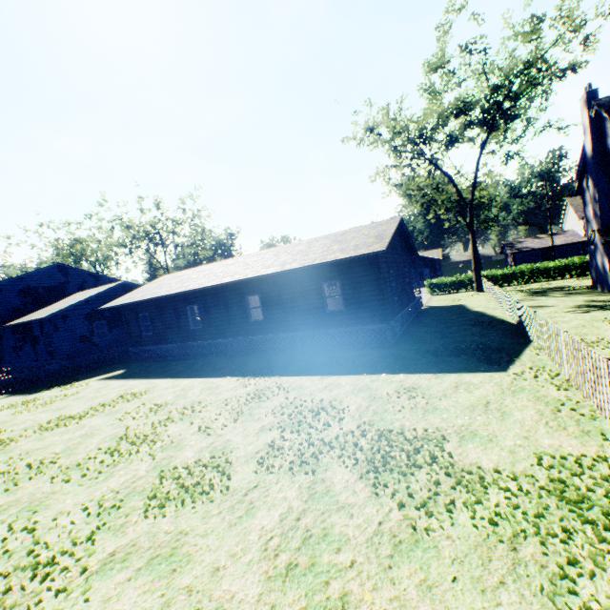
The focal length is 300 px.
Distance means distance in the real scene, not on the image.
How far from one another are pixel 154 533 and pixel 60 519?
7.41 ft

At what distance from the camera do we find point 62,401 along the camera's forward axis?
48.2ft

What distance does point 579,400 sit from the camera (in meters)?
6.70

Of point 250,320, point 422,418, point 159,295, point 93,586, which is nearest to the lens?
point 93,586

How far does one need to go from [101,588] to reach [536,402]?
8.59 meters

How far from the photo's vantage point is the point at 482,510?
4.23 metres

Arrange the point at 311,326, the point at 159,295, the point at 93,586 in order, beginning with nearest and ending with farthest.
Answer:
1. the point at 93,586
2. the point at 311,326
3. the point at 159,295

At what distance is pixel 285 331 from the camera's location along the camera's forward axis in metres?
17.3

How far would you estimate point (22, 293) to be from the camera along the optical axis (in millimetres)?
29000

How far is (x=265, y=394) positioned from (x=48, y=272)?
32.7 meters

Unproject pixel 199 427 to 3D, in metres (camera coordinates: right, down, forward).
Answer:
(-3.01, 3.50, 8.72)

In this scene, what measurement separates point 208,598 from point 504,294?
1872cm

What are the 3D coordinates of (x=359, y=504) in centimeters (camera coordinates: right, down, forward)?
(85, 309, 473)

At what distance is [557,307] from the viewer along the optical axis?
1712 cm

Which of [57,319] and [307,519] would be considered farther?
[57,319]

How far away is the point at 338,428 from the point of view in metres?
7.31

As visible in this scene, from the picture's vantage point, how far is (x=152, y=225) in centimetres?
4719

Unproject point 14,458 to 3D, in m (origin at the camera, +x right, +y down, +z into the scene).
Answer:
(-8.36, 4.43, 8.78)

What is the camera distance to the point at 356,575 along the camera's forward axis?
11.8 ft

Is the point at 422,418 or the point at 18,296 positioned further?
the point at 18,296

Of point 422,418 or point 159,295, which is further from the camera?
point 159,295

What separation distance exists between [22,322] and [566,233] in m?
75.1

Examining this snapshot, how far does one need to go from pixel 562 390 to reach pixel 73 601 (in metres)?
9.85
